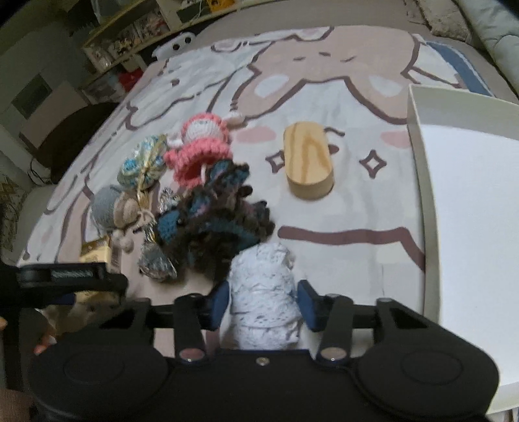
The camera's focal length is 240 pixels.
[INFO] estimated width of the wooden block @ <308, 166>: 4.3 cm
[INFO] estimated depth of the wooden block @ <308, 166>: 21.5 cm
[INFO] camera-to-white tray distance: 18.7 cm
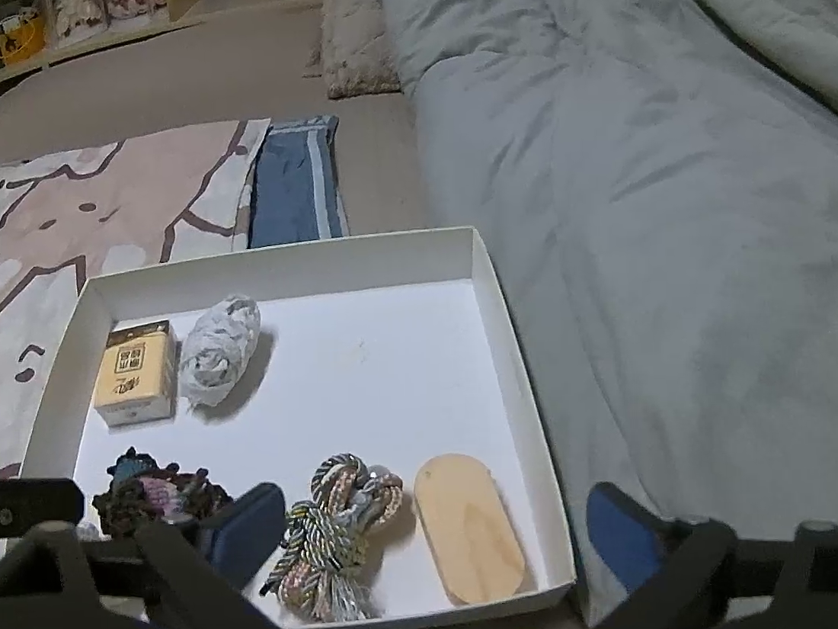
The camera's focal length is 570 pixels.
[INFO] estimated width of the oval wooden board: 4.5 cm
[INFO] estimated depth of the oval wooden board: 29.2 cm
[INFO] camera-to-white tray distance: 40.4 cm
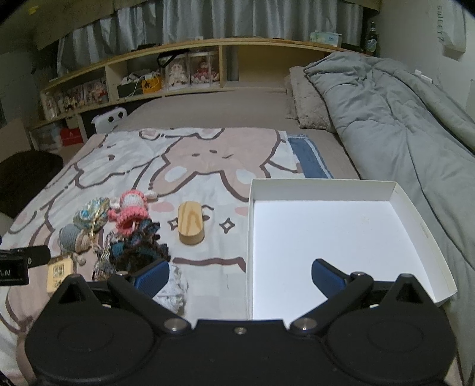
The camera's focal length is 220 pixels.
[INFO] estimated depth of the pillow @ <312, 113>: 77.3 cm
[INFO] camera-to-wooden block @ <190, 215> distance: 39.2 cm
